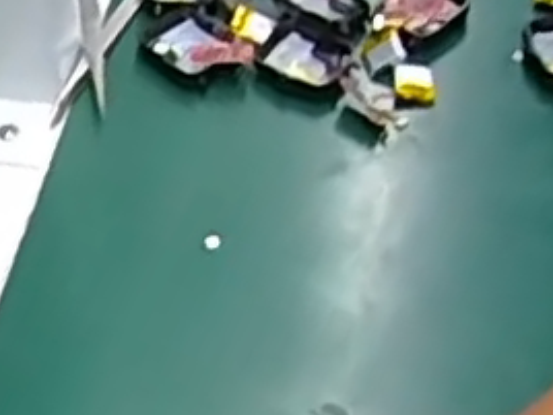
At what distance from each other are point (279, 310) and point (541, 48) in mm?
200

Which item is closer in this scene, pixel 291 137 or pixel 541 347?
pixel 541 347

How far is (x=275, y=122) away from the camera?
58.0cm

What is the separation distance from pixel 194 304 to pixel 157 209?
0.052m

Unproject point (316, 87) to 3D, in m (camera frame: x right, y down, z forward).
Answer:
(0.019, -0.056, 0.582)

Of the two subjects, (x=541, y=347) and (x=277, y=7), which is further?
(x=277, y=7)

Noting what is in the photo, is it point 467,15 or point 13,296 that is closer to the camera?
point 13,296

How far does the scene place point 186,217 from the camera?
0.536m

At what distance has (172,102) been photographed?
0.583 meters

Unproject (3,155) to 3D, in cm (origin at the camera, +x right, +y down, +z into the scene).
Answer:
(-12.5, -2.3, 56.2)

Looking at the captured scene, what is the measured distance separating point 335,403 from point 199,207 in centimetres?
11.5

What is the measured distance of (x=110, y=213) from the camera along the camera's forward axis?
535mm

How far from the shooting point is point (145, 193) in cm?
54.3

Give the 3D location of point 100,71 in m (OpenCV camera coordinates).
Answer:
(-0.083, -0.064, 0.582)

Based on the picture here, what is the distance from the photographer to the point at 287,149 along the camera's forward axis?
0.570 m

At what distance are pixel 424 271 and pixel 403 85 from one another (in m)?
0.110

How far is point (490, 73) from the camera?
23.47 inches

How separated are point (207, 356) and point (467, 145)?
16.4 cm

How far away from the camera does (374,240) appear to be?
0.532 metres

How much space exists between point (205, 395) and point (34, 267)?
9.9 centimetres

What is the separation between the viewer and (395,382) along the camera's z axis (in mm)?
484
